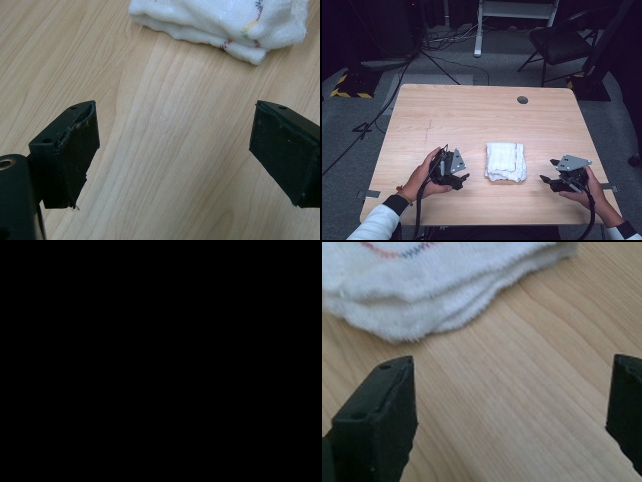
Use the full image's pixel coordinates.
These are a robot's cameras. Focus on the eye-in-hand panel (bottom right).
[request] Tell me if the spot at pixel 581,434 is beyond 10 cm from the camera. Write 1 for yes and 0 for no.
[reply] 1
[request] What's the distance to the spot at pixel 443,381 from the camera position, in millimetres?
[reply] 163 mm.
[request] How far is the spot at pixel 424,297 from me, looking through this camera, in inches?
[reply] 6.7 in.
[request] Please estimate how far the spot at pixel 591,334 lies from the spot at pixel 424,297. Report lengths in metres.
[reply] 0.096 m.
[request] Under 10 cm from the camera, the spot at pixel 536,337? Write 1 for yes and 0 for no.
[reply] 0
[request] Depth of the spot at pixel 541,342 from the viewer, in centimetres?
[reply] 18.5 cm.
